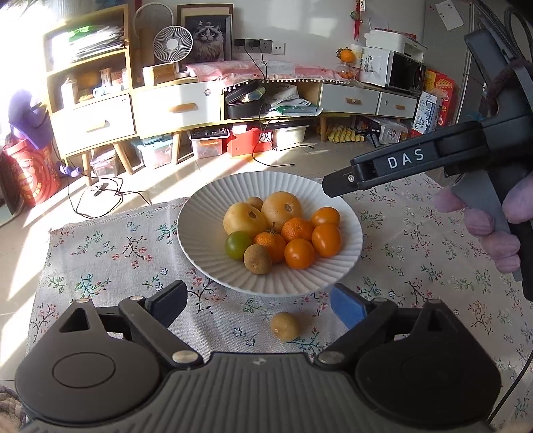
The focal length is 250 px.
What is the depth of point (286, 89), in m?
1.115
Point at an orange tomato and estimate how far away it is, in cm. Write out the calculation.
Position in the image: (326, 235)
Opposite edges: (323, 224), (330, 257)
Span in pixels = sqrt((330 - 323)^2 + (257 - 224)^2) = 34 px
Physical span: about 3.5 cm
Distance = focal length * physical span / span in pixels = 250 * 3.5 / 34 = 25.7 cm
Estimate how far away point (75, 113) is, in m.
0.714
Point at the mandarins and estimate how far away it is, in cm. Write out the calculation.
Position in the image: (298, 230)
Opposite edges: (281, 230), (313, 229)
Span in pixels = sqrt((313 - 281)^2 + (230 - 229)^2) = 32 px
Physical span: about 3.5 cm
Distance = focal length * physical span / span in pixels = 250 * 3.5 / 32 = 27.3 cm
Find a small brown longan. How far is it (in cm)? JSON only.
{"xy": [285, 326], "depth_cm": 19.7}
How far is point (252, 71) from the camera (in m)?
0.952
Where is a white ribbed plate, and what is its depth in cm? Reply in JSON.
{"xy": [346, 266], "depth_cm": 22.5}
